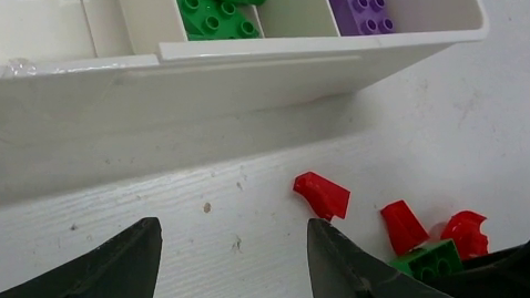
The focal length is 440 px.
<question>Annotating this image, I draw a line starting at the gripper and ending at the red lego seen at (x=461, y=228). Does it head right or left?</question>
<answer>right</answer>
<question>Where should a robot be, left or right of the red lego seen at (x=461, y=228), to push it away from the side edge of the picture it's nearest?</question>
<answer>right</answer>
